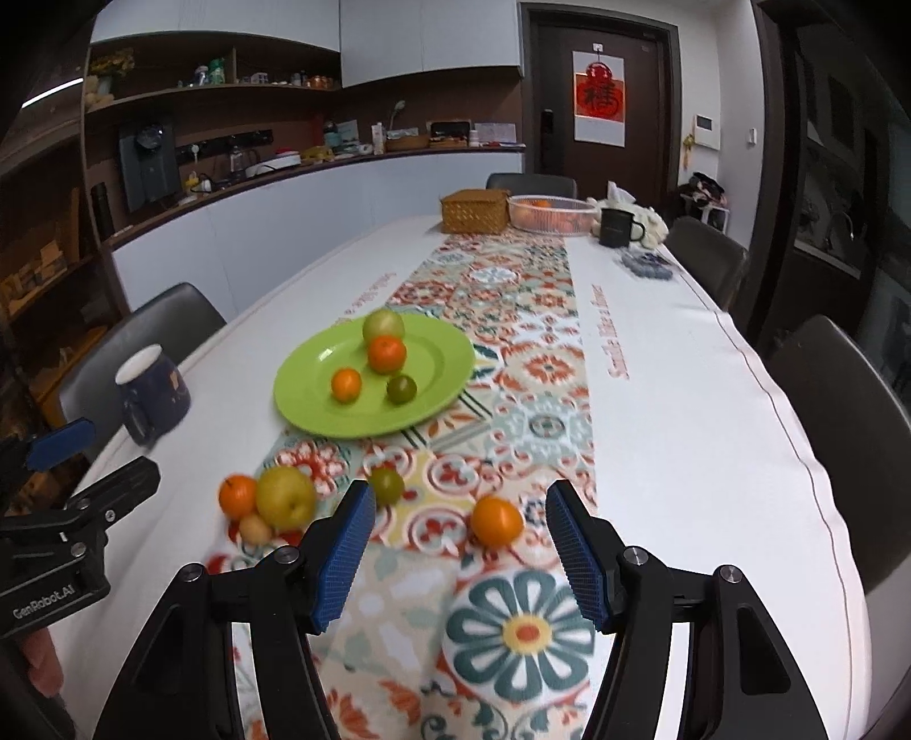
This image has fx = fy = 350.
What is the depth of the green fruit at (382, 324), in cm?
40.0
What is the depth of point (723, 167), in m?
1.34
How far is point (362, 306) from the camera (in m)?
0.53
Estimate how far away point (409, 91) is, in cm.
157.4
